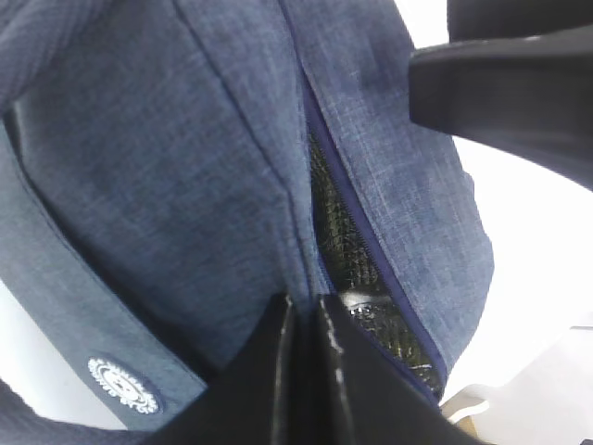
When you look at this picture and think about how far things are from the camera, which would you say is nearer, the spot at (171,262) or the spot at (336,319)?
The spot at (336,319)
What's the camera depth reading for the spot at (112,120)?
Around 4.6 inches
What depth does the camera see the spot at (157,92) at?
Around 4.2 inches
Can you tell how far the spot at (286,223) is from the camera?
Around 4.2 inches
